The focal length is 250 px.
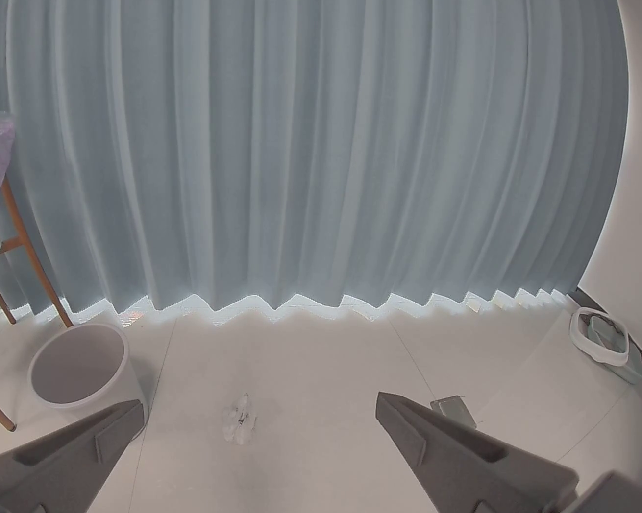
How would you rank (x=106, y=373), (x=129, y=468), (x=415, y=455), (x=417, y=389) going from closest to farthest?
(x=415, y=455) → (x=129, y=468) → (x=106, y=373) → (x=417, y=389)

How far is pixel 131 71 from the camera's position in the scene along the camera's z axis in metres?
0.425

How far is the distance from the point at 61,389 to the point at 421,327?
1114 mm

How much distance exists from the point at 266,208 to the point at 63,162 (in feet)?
2.187

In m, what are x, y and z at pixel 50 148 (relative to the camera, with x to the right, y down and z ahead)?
(-0.765, -0.355, 0.449)

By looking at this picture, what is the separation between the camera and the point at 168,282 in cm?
73.7

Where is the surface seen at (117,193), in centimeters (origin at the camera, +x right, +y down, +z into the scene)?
(-59.6, -20.9, 59.5)

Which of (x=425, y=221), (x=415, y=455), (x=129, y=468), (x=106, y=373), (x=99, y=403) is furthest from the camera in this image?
(x=425, y=221)

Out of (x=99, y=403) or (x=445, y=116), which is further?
(x=445, y=116)

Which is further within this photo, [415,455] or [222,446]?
[222,446]

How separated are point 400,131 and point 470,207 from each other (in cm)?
36.5

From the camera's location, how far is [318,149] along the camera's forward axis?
0.687 meters

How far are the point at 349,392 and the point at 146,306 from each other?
0.787 meters

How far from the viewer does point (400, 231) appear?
2.687 feet

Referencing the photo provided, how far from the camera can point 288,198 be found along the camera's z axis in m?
0.693

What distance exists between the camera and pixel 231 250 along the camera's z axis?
2.471ft

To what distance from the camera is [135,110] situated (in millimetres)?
476

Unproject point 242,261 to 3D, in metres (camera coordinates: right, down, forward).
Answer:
(-0.254, 0.014, 0.803)

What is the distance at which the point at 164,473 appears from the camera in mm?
350

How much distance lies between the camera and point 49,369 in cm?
30.0

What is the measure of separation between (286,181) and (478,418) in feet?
2.724

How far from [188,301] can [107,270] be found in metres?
0.331

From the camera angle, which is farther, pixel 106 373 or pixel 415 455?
pixel 106 373
